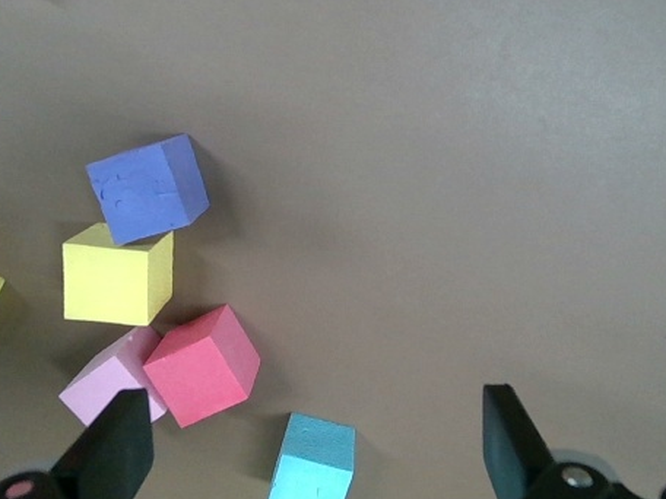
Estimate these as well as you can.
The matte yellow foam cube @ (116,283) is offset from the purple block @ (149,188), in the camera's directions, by 0.030 m to the left, 0.070 m down and 0.014 m forward.
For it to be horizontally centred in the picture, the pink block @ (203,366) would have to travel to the right.
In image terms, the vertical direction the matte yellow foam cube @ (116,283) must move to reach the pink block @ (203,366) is down.
